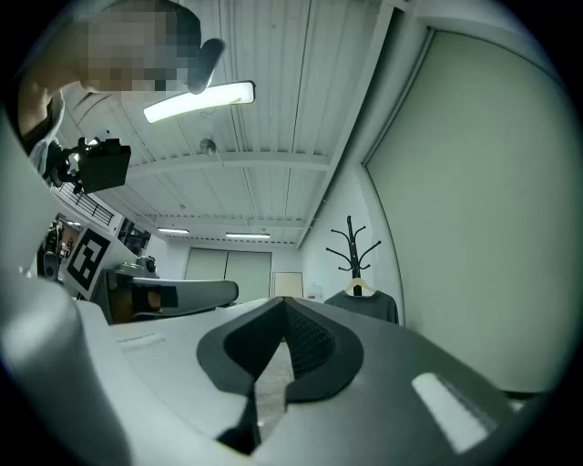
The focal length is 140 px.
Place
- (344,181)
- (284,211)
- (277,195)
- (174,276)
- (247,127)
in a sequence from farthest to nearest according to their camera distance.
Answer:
(174,276) > (284,211) > (277,195) > (344,181) > (247,127)

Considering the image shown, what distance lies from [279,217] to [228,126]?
2314 millimetres

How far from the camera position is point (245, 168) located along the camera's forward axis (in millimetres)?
2023

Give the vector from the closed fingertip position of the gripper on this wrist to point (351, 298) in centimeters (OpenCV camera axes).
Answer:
(39.5, 37.9, 68.7)

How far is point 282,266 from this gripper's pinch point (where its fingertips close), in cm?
511.8

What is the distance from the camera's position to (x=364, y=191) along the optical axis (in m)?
1.315

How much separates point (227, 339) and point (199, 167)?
2265 mm

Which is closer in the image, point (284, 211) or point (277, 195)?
point (277, 195)

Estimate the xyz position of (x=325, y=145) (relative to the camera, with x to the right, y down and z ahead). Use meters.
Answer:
(0.468, -1.154, 1.646)

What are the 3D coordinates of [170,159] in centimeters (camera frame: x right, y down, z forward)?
(-187.4, -111.7, 160.4)

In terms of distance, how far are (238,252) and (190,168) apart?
4047 mm

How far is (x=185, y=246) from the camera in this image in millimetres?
4937

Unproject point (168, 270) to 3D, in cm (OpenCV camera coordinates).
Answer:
(-497.0, 162.6, 443.2)

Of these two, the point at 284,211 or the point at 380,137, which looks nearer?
the point at 380,137

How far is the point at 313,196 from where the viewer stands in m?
2.661

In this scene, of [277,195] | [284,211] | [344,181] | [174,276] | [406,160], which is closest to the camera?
[406,160]

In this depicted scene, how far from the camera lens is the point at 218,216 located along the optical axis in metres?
3.375

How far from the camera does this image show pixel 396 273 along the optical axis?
0.970 metres

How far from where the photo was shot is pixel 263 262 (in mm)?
5170

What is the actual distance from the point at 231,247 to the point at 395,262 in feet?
17.419

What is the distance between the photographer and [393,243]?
1080mm

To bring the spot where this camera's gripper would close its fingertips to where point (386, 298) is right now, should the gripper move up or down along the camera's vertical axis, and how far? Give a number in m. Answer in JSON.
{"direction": "down", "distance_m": 0.361}

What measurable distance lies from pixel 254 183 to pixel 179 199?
194.2cm

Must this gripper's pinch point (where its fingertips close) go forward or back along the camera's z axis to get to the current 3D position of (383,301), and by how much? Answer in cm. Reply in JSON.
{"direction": "forward", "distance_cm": 59.0}

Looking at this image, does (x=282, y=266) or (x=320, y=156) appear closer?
(x=320, y=156)

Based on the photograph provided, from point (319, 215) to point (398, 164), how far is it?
6.586ft

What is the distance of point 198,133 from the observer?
1.378 metres
